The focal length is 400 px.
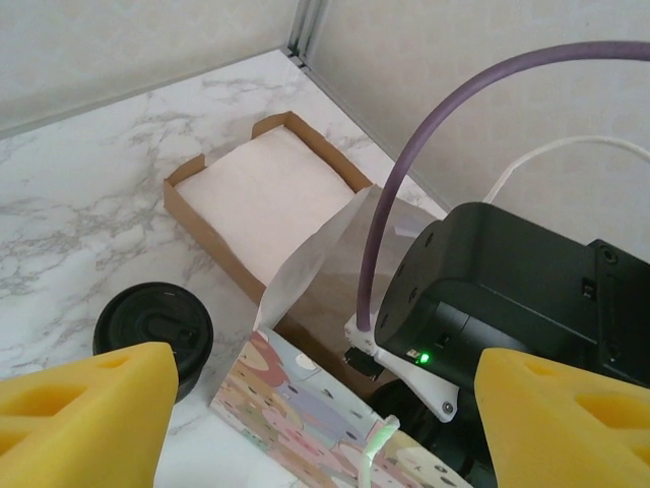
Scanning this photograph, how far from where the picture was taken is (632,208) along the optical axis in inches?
20.01

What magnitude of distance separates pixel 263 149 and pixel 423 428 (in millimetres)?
403

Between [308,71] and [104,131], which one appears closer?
[104,131]

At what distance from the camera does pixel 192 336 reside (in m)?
0.32

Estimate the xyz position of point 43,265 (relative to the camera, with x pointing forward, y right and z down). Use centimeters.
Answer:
(40.5, -28.9, 2.4)

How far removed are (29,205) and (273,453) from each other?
0.37 metres

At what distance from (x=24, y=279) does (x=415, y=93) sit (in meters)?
0.58

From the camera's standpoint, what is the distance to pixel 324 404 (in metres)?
0.20

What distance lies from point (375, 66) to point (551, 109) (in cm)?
28.9

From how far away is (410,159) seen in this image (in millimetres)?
184

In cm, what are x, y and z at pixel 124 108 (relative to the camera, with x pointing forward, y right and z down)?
(53.2, -26.9, -18.0)

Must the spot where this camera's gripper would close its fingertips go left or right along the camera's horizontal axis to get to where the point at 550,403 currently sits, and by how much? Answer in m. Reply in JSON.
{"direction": "right", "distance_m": 0.037}

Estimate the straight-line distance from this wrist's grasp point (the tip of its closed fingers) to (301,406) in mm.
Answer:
138

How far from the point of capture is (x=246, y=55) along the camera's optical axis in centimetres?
66.8

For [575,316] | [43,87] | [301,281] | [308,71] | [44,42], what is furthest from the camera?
[308,71]

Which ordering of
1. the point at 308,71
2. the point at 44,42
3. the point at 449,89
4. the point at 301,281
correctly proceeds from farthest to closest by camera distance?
the point at 308,71 > the point at 449,89 > the point at 44,42 > the point at 301,281

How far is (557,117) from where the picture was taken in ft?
1.69

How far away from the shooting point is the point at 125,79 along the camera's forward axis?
1.790ft

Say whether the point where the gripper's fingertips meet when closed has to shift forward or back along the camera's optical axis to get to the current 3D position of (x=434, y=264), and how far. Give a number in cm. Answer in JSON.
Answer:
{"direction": "forward", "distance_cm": 4.1}

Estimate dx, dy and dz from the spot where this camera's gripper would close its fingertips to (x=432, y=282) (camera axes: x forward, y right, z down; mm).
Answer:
(34, 34, -17)

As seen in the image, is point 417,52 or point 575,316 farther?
point 417,52

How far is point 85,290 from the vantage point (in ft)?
1.33

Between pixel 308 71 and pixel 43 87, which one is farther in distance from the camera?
pixel 308 71

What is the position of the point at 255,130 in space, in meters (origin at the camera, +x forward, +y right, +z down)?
(0.524, -0.090, -0.147)

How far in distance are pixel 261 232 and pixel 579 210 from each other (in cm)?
44.3

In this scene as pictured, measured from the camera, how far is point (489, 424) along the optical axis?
89mm

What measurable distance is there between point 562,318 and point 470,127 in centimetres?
54.7
